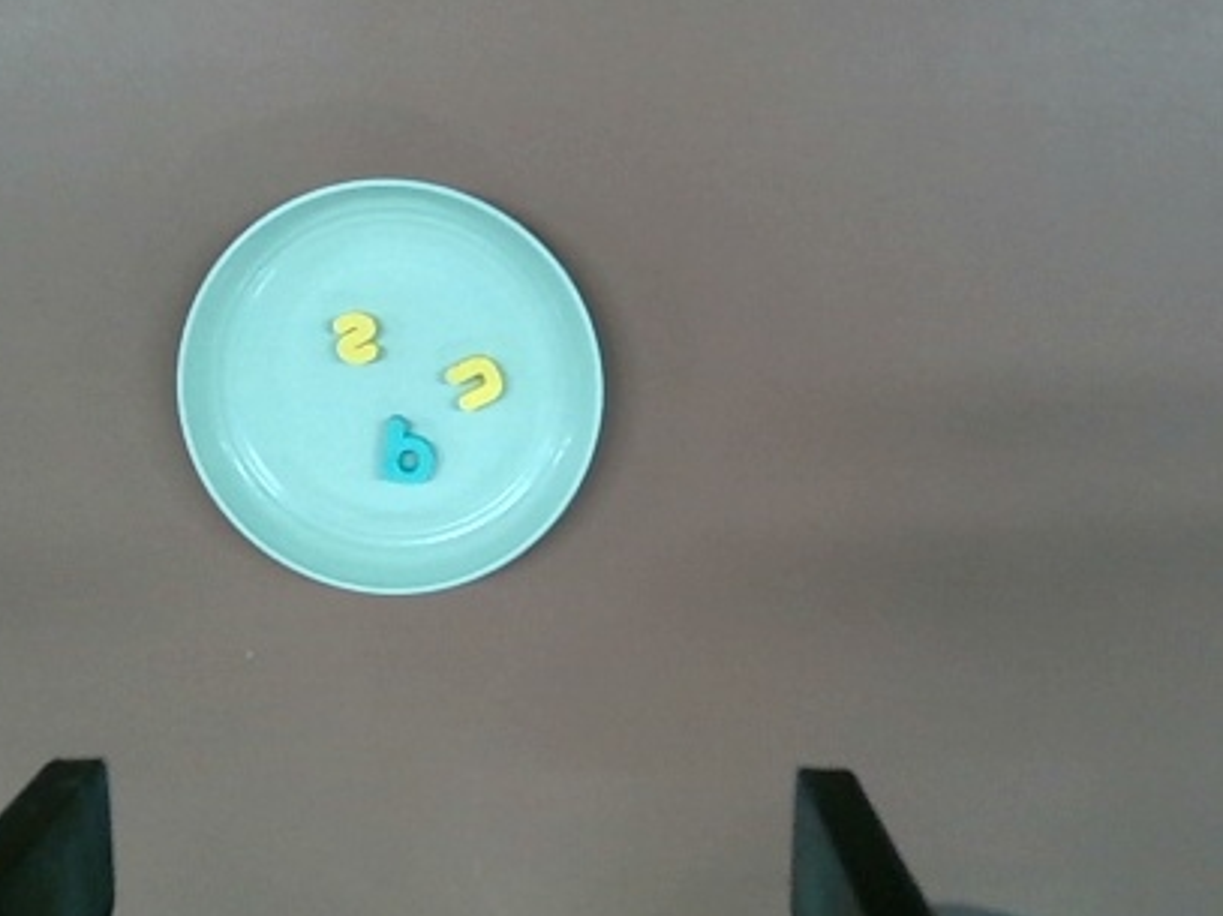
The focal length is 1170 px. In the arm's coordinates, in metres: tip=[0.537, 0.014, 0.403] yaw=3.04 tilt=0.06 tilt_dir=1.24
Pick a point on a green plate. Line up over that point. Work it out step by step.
Green plate: pixel (262, 370)
Spot straight below the gripper: (520, 350)
Error right in the image ~ -0.124 m
Error up in the image ~ -0.010 m
Image right, in the arm's axes = (cos(yaw), sin(yaw)) = (cos(3.04), sin(3.04)) = (-0.995, 0.101)
Image up, in the arm's axes = (-sin(yaw), cos(yaw)) = (-0.101, -0.995)
Move = error right * image right + error up * image up = -0.124 * (-0.995, 0.101) + (-0.010) * (-0.101, -0.995) = (0.124, -0.003) m
New position = tip + move = (0.537, 0.014) + (0.124, -0.003) = (0.661, 0.011) m
Length of the move = sqrt(0.124**2 + (-0.003)**2) = 0.124 m
Already lined up (within 0.02 m)? 0.124 >= 0.02, so no
